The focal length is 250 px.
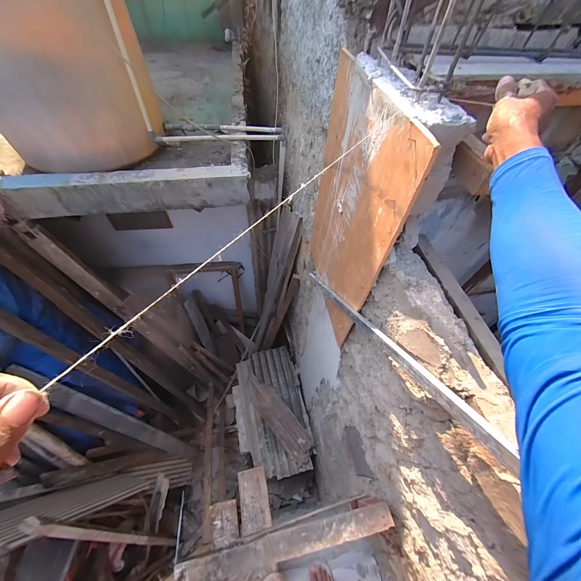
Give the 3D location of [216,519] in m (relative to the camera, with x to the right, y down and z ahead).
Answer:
(-0.297, 0.919, 1.005)

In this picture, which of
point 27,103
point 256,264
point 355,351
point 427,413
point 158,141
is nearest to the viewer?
point 427,413

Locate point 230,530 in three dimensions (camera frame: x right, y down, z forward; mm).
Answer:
(-241, 968, 1010)

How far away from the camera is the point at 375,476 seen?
37.85 inches

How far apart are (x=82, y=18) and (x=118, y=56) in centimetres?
14.2

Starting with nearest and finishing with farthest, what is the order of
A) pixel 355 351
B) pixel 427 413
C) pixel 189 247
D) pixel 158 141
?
pixel 427 413 < pixel 355 351 < pixel 158 141 < pixel 189 247

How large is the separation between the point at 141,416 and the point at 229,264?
162.7 centimetres

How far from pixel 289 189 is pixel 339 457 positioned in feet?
6.035

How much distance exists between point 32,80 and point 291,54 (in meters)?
1.226

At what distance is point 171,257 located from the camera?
242.5cm

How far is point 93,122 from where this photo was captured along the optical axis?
1.215 m

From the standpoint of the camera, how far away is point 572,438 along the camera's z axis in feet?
0.559

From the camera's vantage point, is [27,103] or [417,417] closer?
[417,417]

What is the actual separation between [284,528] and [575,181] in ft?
5.613

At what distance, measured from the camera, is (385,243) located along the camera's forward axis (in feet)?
2.015

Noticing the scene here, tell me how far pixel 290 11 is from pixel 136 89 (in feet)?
2.993

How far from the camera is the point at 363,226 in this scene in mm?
723

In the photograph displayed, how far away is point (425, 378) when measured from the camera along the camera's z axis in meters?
0.499

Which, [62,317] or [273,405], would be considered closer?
[62,317]

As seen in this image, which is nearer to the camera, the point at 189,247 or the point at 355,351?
the point at 355,351

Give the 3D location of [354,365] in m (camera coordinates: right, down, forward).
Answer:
(0.260, 0.306, 1.019)

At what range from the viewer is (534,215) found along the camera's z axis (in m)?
0.274

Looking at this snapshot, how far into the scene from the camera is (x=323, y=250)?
1.153 metres
